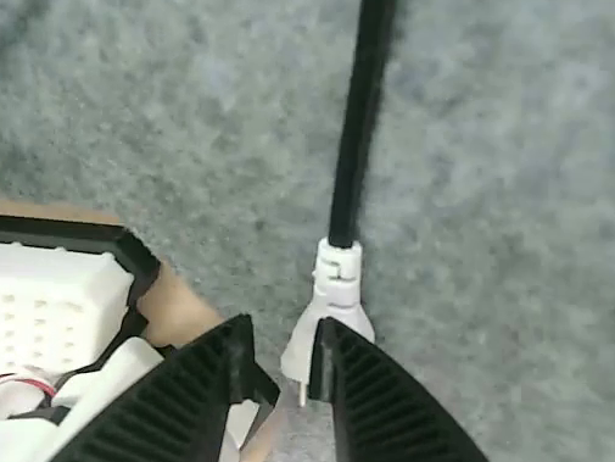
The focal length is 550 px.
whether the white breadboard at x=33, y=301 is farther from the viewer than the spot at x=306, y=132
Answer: Yep.
